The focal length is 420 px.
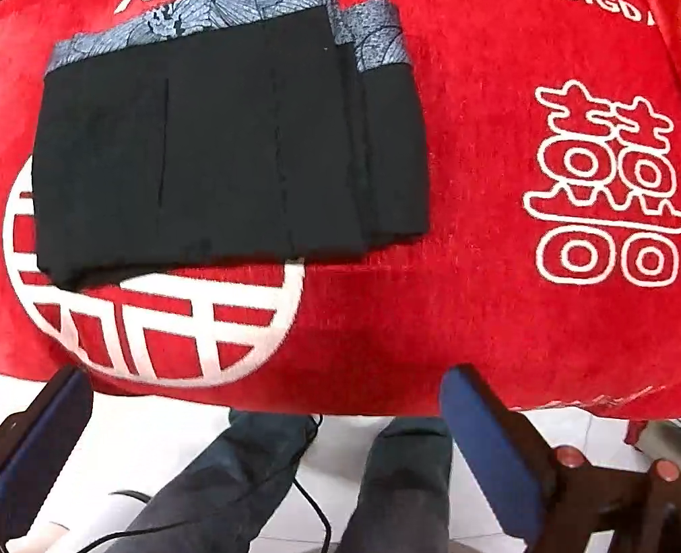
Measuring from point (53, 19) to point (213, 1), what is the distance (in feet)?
0.920

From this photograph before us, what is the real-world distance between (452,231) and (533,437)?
0.725 feet

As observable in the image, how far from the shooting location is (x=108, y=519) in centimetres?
68.7

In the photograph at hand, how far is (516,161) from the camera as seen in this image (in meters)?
0.288

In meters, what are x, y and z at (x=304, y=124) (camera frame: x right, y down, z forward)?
(-0.019, -0.088, 0.229)

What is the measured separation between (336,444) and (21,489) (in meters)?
0.790

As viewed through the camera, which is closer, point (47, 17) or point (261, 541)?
point (47, 17)

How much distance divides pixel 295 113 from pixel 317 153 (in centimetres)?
2.8

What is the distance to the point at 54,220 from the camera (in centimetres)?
25.4

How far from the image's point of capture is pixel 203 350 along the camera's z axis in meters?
0.318

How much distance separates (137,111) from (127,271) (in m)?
0.129

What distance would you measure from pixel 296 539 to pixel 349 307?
2.510 feet

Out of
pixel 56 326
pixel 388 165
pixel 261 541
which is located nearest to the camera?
pixel 388 165

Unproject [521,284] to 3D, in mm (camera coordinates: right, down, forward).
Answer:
(138, 8, 295)

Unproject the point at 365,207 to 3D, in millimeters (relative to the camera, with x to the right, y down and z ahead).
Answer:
(15, -39, 234)

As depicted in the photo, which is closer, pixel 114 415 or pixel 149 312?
pixel 149 312

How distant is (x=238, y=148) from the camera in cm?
23.3

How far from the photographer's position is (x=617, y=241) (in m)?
0.287

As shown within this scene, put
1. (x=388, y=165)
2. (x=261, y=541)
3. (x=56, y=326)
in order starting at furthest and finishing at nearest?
(x=261, y=541)
(x=56, y=326)
(x=388, y=165)

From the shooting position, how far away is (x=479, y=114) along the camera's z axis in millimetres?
289

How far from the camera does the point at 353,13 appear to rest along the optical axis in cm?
23.5

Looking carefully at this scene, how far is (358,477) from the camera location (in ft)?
2.625

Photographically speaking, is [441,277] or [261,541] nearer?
[441,277]
